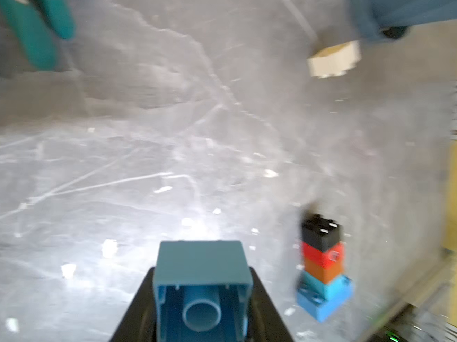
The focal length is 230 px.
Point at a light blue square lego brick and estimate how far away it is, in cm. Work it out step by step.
Pixel: (202, 278)
Edges: (155, 299), (248, 299)
Span in pixels = 248 − 155 = 93 px
Physical span ≈ 3.1 cm
Distance = focal length × physical span / span in pixels = 230 × 3.1 / 93 = 7.7 cm
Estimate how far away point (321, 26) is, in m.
0.26
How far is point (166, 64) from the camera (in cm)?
18.3
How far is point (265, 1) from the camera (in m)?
0.22
